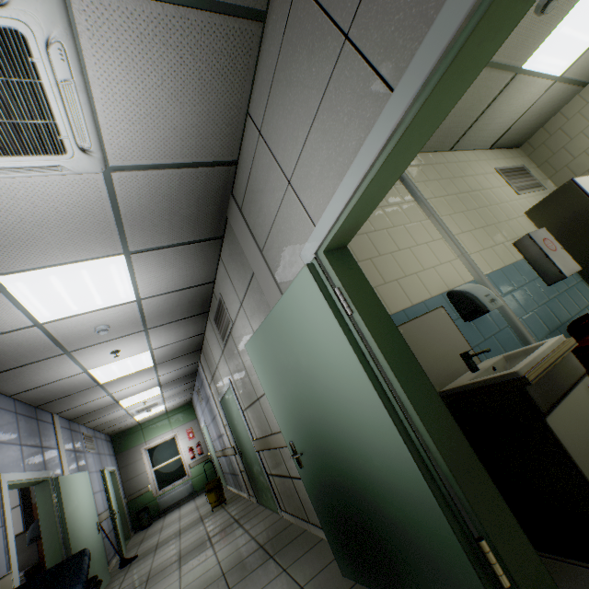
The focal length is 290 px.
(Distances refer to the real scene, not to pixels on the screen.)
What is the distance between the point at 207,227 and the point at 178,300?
60.1 inches

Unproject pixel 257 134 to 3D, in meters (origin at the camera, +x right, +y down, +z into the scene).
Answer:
(-0.27, -1.16, 2.14)

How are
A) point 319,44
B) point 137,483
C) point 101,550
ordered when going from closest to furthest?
point 319,44
point 101,550
point 137,483

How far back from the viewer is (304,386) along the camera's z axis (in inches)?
85.9

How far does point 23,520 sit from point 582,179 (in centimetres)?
929

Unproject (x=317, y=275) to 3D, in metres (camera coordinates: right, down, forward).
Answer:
(0.15, -0.12, 1.84)

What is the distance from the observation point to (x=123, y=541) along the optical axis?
24.8 feet

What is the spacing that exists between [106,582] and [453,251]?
26.3 ft

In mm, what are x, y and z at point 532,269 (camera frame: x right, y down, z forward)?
(2622, -279, 3246)

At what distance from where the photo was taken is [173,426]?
11766 mm

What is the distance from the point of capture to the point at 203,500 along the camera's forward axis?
9383 mm

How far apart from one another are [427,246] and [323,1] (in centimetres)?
207

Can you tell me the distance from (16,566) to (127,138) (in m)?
4.84

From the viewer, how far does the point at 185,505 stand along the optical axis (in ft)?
33.4

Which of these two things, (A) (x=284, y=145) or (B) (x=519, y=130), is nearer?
(A) (x=284, y=145)

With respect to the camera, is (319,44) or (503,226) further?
(503,226)

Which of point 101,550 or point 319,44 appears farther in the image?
point 101,550

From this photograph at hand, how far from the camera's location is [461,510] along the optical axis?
1400mm

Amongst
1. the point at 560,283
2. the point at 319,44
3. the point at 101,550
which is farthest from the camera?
the point at 101,550

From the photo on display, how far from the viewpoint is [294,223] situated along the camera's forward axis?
2023 millimetres

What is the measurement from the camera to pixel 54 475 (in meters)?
5.11

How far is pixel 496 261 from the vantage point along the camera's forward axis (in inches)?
121

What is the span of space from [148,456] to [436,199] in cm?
1285
